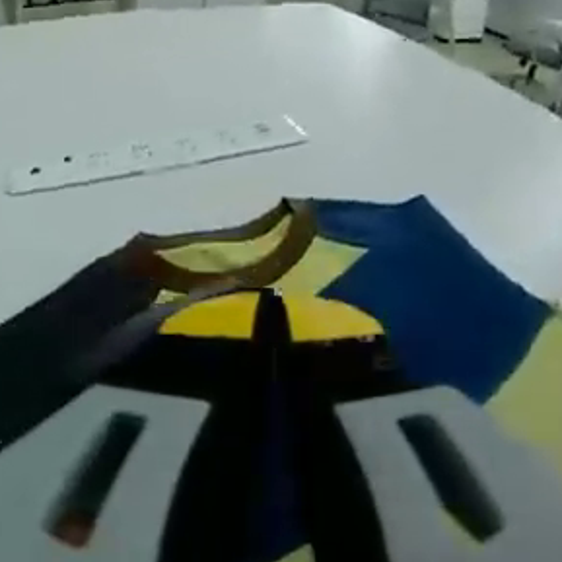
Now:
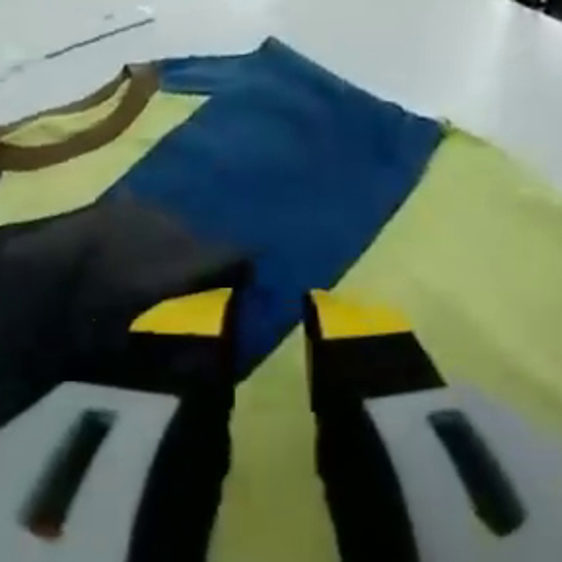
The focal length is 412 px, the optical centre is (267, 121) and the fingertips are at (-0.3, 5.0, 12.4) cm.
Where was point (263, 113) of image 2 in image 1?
[410, 276]
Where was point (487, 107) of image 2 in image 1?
out of view
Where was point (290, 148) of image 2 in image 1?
[429, 312]
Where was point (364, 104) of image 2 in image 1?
[492, 278]
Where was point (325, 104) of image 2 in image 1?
[462, 273]
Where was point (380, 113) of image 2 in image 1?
[503, 289]
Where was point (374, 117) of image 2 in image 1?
[498, 292]
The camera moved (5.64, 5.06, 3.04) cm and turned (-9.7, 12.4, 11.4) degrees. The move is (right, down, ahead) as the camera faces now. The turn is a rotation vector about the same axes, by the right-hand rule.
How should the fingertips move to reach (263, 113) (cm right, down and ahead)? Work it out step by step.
Match in image 1: (410, 276)
Lens distortion: too large to triangulate
Depth ≈ 25.5 cm
Right of the camera = (x − centre x) × depth ÷ focal length = (263 − 267) × 25.5 ÷ 412 = -0.2 cm
Down from the camera = (y − centre y) × depth ÷ focal length = (113 − 121) × 25.5 ÷ 412 = -0.5 cm
From the fingertips = (right, down, depth) − fingertips = (-0.2, -0.5, 25.5) − (-0.3, 5.0, 12.4) = (0.1, -5.5, 13.1) cm
Would closing now pinch that exact spot? no
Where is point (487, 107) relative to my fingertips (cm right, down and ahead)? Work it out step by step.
Match in image 1: out of view, so can't triangulate
Depth ≈ 27.9 cm
Right of the camera ≈ 16.6 cm
Down from the camera ≈ -1.1 cm
From the fingertips = (right, down, depth) − fingertips = (16.6, -1.1, 27.9) − (-0.3, 5.0, 12.4) = (16.9, -6.1, 15.5) cm
Would closing now pinch that exact spot? no
